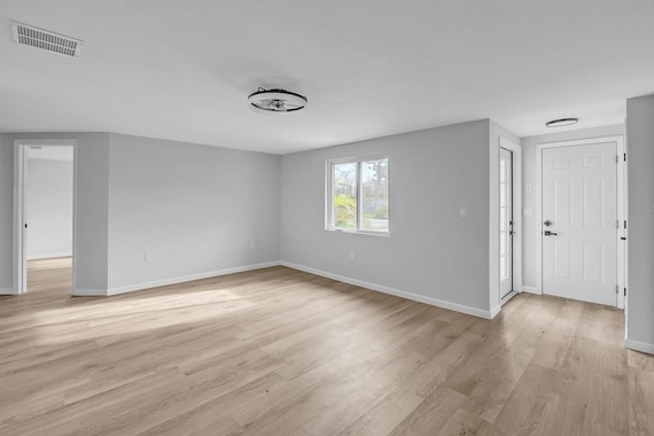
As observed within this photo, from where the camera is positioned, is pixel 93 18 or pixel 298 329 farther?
pixel 298 329

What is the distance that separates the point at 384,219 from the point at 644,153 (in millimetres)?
2893

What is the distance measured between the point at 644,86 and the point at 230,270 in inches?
229

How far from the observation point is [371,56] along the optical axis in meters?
2.07

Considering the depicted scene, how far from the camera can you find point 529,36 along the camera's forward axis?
5.85 ft

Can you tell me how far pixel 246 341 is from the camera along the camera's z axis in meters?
3.08

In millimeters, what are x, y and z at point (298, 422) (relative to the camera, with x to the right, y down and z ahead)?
(-171, 1243, 1960)

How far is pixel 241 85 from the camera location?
2.59m

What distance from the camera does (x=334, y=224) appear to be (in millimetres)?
5683

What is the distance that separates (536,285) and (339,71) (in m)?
4.20

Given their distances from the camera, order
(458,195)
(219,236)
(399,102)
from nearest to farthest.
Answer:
(399,102)
(458,195)
(219,236)

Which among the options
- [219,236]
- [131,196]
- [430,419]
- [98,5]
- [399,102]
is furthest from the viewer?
[219,236]

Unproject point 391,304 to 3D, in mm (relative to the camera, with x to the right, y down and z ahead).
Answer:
(849, 1128, 4165)

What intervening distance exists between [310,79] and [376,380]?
2376 mm

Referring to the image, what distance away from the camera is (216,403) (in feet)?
7.03

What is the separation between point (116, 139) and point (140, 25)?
3.43m

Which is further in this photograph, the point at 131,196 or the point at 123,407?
the point at 131,196

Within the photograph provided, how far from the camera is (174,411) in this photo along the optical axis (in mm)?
2062

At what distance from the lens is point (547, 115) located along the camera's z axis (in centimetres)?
338

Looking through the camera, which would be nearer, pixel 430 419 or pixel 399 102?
pixel 430 419

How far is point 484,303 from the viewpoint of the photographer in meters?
3.66

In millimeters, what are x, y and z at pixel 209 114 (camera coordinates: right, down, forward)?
(-1307, -1159, 3462)

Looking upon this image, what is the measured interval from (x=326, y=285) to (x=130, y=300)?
277cm
